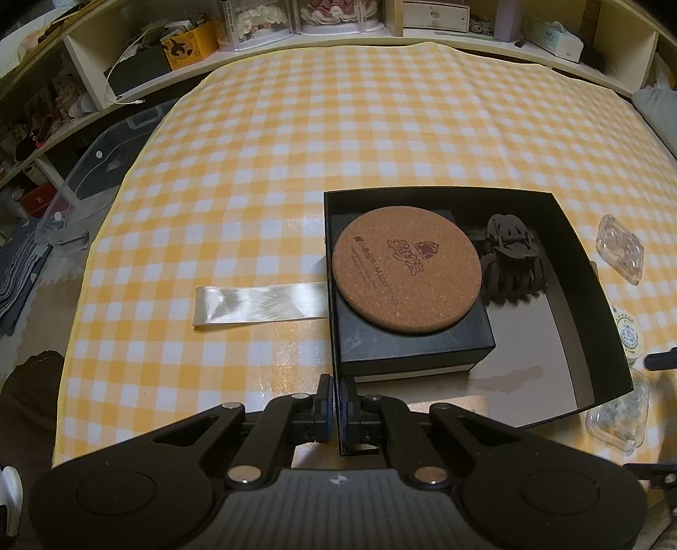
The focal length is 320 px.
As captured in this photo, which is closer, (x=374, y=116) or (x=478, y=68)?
(x=374, y=116)

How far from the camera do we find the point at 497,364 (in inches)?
8.50

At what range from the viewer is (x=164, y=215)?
295mm

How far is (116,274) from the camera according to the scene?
26.7cm

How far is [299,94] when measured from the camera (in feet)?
1.240

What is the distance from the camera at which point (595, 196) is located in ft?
0.943

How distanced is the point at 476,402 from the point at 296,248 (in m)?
0.190

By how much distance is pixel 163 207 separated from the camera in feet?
0.985

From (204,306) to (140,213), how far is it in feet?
0.547

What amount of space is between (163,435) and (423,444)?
0.216 feet

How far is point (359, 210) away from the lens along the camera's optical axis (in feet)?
0.731

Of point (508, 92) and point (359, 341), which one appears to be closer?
point (359, 341)

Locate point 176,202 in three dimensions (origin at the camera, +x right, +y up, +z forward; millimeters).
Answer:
(-175, 117, 301)

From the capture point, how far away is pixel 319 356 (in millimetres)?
231

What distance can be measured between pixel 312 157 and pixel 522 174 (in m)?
0.249

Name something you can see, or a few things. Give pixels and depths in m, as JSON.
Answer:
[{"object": "black box", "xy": [572, 237], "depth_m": 0.193}, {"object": "cork coaster", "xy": [406, 271], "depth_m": 0.191}]

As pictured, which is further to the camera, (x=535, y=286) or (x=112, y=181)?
(x=112, y=181)

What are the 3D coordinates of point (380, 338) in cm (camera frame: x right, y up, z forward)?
(2.5, -1.7, 17.8)
